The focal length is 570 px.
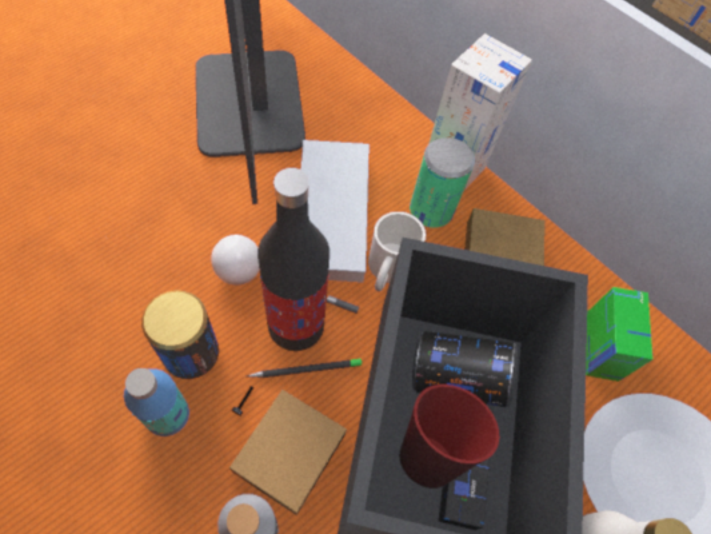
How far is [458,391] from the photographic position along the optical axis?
608 mm

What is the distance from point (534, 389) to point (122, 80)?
800 mm

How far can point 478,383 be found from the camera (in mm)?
623

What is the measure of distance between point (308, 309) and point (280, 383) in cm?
13.5

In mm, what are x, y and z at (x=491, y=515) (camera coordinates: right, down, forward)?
(157, 288, 646)

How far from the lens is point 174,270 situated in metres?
0.774

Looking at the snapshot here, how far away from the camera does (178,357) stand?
626 millimetres

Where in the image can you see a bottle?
[294,267]

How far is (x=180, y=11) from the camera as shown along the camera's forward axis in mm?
1038

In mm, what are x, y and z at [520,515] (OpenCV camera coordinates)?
(178, 269, 605)

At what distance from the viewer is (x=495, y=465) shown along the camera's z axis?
67.5cm

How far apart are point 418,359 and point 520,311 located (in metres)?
0.145

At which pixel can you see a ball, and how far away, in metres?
[235,259], 0.719 metres

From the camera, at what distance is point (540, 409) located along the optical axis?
0.625m

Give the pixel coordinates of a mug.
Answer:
(391, 239)

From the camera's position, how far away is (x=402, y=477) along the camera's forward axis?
2.160ft

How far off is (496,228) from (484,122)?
0.484 feet

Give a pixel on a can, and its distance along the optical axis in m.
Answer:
[440, 182], 0.751 m
